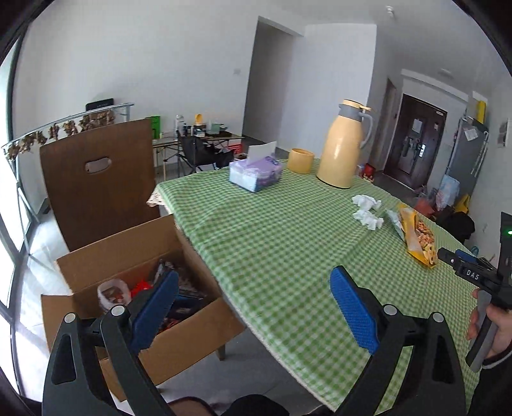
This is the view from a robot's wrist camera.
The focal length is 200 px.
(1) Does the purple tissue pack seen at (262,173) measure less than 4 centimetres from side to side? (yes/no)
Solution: no
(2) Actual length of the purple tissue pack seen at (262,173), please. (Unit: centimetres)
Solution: approximately 15.7 centimetres
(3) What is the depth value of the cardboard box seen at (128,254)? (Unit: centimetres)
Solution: approximately 34.1 centimetres
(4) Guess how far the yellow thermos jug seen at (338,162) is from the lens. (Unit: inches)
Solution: approximately 23.7 inches
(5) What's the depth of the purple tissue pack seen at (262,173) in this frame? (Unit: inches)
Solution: approximately 19.9 inches
